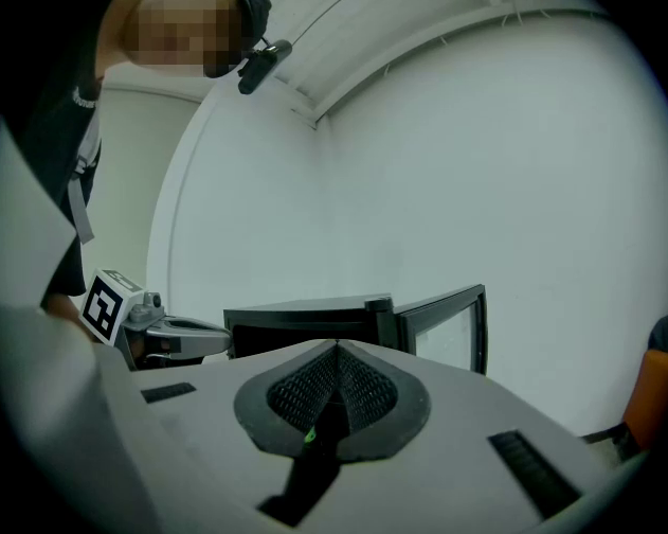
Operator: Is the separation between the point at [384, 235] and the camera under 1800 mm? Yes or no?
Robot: Yes
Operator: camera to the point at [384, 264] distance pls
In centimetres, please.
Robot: 91.4 cm
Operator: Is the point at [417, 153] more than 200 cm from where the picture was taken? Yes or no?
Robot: No
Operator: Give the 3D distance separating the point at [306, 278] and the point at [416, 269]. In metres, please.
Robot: 0.652 m
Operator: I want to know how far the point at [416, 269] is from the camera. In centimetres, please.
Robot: 78.9 cm
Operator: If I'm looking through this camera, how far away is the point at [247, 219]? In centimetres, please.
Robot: 78.1 cm
